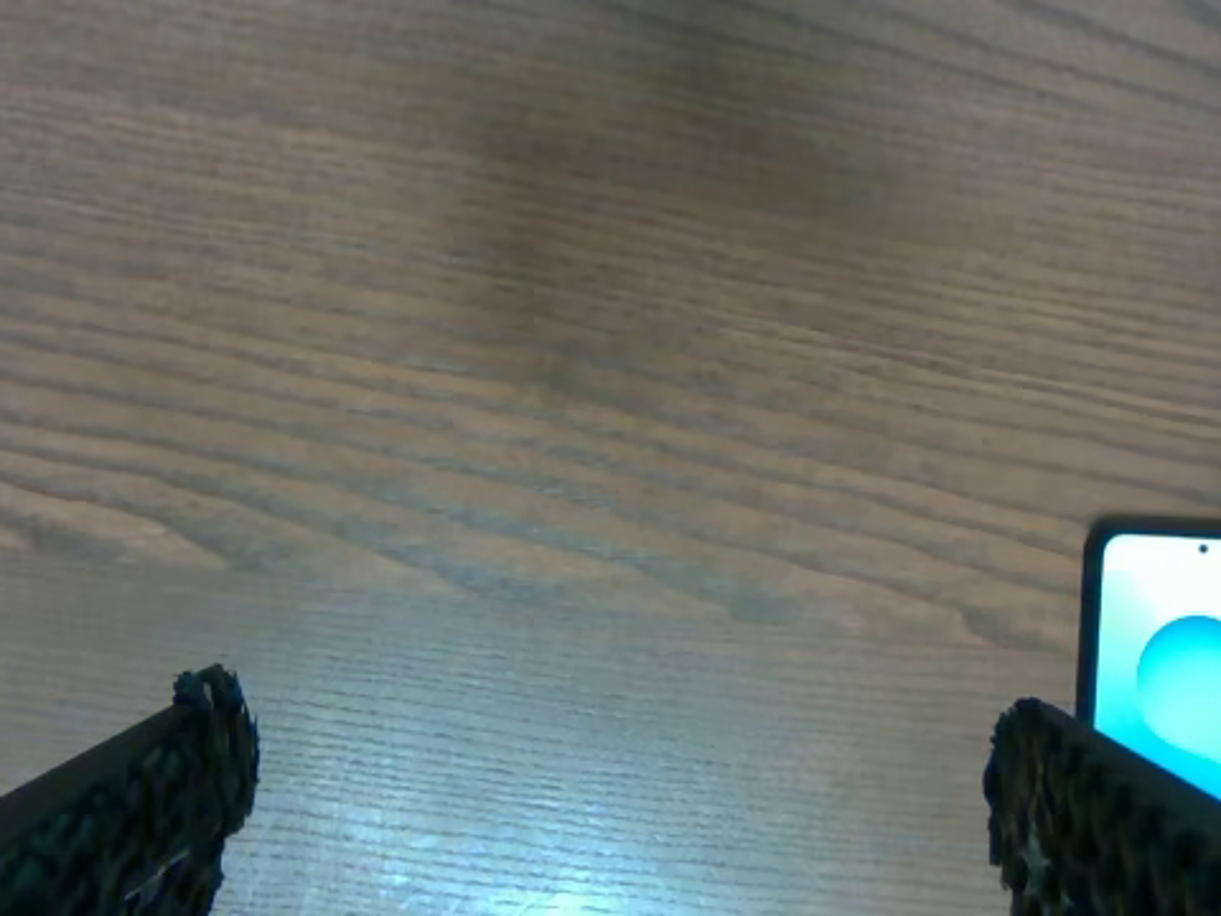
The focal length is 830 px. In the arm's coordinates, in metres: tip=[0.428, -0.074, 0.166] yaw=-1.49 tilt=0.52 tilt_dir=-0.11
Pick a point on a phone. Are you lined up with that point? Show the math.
Phone: at (1194, 583)
Where the gripper would land: (559, 592)
Gap right in the image ≈ 0.213 m
Gap up in the image ≈ 0.003 m
Image right, in the arm's axes = (cos(yaw), sin(yaw)) = (cos(-1.49), sin(-1.49)) = (0.081, -0.997)
Image up, in the arm's axes = (-sin(yaw), cos(yaw)) = (0.997, 0.081)
Move = gap right × image right + gap up × image up = 0.213 × (0.081, -0.997) + 0.003 × (0.997, 0.081) = (0.020, -0.212) m
New position = tip + move = (0.428, -0.074) + (0.020, -0.212) = (0.448, -0.286) m
Length of the move = √(0.020² + (-0.212)²) = 0.213 m
Lined up (within 0.02 m)? 0.213 ≥ 0.02, so no
